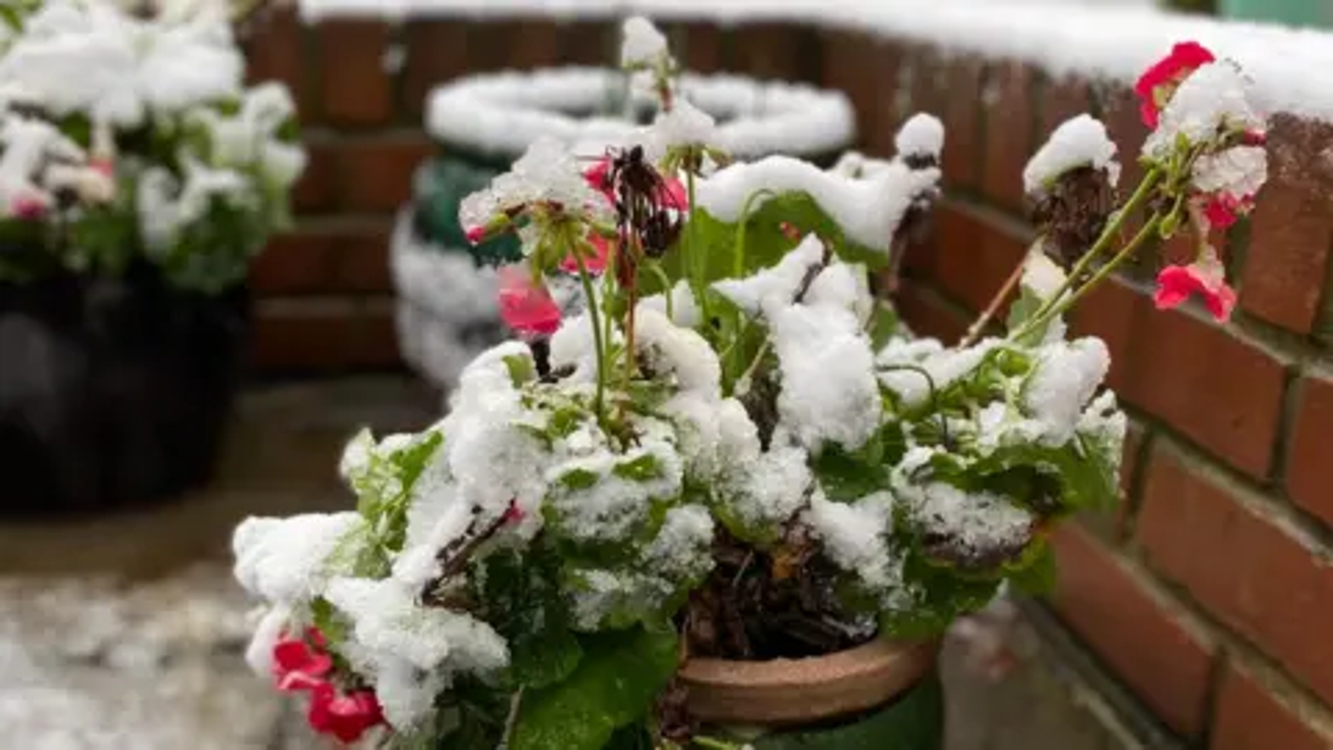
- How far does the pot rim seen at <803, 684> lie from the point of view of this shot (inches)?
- 48.8 in
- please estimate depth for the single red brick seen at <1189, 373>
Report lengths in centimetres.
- 148.7 cm
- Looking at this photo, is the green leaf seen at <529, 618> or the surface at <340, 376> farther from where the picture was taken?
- The surface at <340, 376>
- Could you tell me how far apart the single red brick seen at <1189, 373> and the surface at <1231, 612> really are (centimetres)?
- 16.2 cm
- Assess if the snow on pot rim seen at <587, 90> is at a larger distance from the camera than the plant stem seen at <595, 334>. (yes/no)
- Yes
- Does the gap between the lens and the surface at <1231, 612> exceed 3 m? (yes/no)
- No
